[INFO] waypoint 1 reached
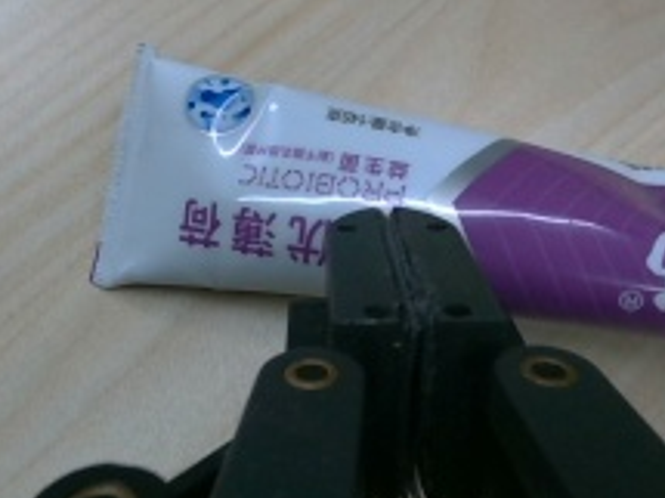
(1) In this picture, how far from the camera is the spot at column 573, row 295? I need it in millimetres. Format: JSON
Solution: {"value_mm": 94}
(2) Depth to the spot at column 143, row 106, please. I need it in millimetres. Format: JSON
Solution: {"value_mm": 127}
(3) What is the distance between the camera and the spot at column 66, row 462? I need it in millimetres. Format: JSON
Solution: {"value_mm": 117}
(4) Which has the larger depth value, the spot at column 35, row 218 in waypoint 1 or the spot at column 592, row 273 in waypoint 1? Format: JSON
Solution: {"value": "spot at column 35, row 218 in waypoint 1"}
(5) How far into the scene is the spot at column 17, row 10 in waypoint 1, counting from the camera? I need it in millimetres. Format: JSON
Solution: {"value_mm": 156}
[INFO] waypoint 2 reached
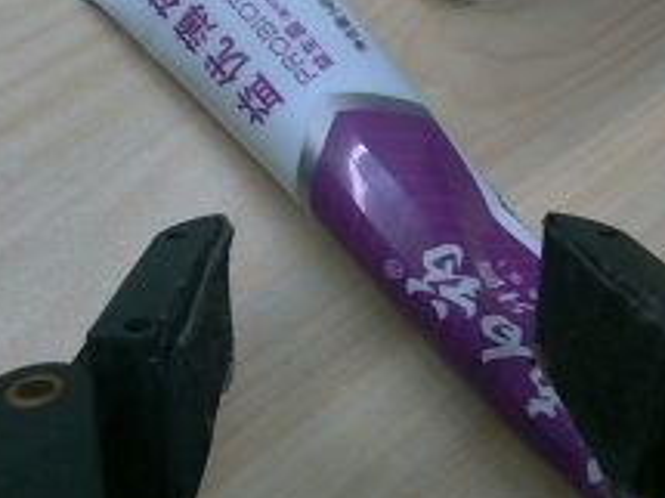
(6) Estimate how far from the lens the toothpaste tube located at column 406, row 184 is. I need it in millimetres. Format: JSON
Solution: {"value_mm": 127}
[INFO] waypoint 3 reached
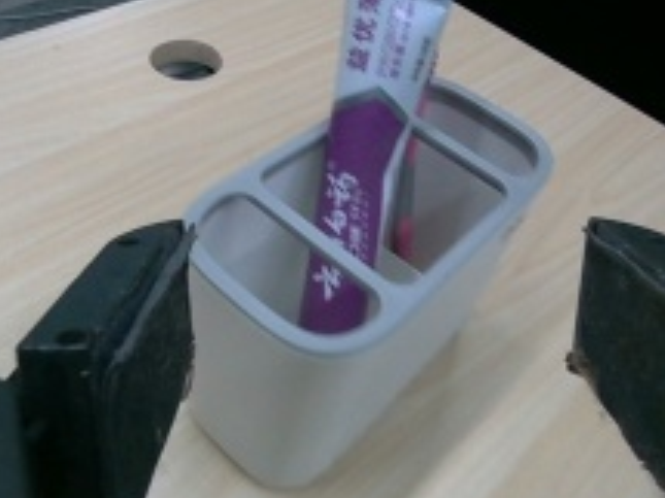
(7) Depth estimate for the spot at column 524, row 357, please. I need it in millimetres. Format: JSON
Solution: {"value_mm": 342}
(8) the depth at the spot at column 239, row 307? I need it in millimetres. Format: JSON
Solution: {"value_mm": 196}
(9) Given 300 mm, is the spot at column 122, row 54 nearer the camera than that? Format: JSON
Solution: {"value": false}
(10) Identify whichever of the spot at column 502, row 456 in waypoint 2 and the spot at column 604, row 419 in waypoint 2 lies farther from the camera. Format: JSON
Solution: {"value": "spot at column 502, row 456 in waypoint 2"}
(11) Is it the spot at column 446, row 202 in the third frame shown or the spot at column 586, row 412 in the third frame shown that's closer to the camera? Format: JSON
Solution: {"value": "spot at column 446, row 202 in the third frame shown"}
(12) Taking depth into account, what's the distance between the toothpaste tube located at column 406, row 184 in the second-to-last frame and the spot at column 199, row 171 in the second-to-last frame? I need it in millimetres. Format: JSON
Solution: {"value_mm": 43}
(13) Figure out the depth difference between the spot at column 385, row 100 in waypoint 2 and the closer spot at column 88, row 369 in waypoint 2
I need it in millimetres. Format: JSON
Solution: {"value_mm": 63}
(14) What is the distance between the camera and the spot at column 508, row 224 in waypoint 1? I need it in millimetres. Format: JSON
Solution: {"value_mm": 96}
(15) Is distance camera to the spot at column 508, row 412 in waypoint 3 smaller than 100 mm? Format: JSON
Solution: {"value": false}
